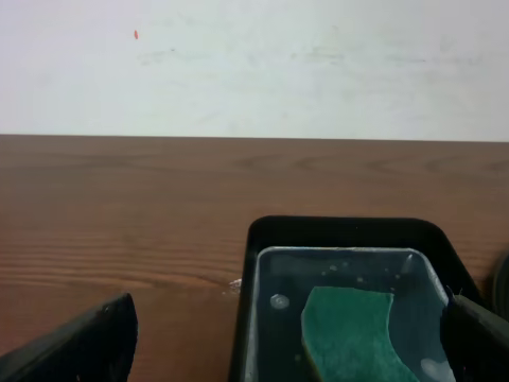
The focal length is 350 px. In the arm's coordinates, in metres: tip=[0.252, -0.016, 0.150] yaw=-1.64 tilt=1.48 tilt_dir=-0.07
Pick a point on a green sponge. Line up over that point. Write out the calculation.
Green sponge: at (345, 314)
Spot straight below the gripper: below the picture
Error right in the picture ≈ 0.048 m
Error up in the picture ≈ 0.111 m
Picture right, in the arm's axes = (cos(yaw), sin(yaw)) = (cos(-1.64), sin(-1.64)) = (-0.069, -0.998)
Picture up, in the arm's axes = (-sin(yaw), cos(yaw)) = (0.998, -0.069)
Move = error right · picture right + error up · picture up = 0.048 · (-0.069, -0.998) + 0.111 · (0.998, -0.069) = (0.107, -0.056) m
Target = tip + move = (0.252, -0.016) + (0.107, -0.056) = (0.359, -0.072) m
Distance to move = √(0.107² + (-0.056)²) = 0.121 m
Lined up to begin with (within 0.02 m)? 0.121 ≥ 0.02, so no
